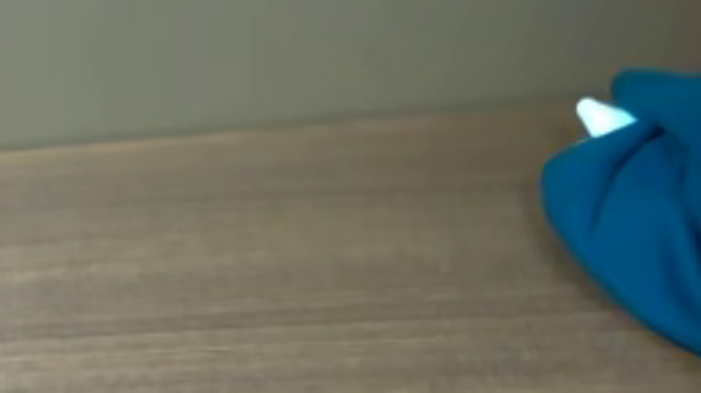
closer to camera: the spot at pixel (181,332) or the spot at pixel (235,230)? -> The spot at pixel (181,332)
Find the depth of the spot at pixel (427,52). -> 61 centimetres
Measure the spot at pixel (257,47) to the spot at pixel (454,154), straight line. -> 15 centimetres
